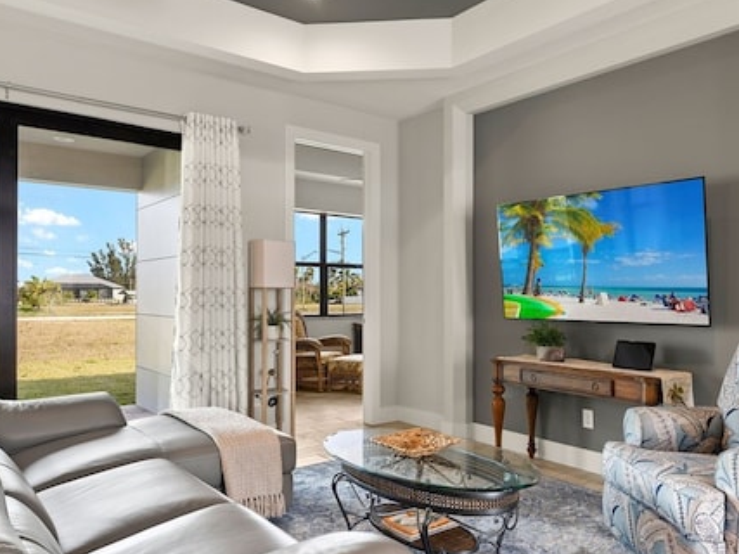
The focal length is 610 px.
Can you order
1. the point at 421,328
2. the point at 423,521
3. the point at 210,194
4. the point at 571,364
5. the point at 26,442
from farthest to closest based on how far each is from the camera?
the point at 421,328
the point at 210,194
the point at 571,364
the point at 26,442
the point at 423,521

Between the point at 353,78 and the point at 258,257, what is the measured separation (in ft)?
4.93

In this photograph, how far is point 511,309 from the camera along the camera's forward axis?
14.2ft

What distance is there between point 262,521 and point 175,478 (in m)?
0.58

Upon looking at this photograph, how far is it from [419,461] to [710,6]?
2902 mm

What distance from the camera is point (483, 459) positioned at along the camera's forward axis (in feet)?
8.89

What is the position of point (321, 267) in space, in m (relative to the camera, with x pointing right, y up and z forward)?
(-0.65, 0.12, 8.49)

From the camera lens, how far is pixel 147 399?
4.46 m

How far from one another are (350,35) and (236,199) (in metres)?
1.46

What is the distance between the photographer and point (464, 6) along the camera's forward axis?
4.18 m

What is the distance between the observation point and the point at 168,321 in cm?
453

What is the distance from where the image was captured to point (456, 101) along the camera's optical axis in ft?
16.0

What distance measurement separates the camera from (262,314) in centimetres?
470

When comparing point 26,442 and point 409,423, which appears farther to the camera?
point 409,423

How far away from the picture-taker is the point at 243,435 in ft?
10.0

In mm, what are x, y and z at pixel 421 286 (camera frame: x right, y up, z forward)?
(470, -89, 5379)

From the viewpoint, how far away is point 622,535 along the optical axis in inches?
101

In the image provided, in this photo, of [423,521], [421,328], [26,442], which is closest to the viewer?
[423,521]

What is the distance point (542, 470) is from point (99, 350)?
3.08 meters

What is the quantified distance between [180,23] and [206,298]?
1803 millimetres

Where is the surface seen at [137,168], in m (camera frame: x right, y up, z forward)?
(-1.63, 0.76, 4.50)

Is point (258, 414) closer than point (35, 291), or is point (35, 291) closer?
point (35, 291)

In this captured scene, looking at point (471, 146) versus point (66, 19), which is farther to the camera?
point (471, 146)
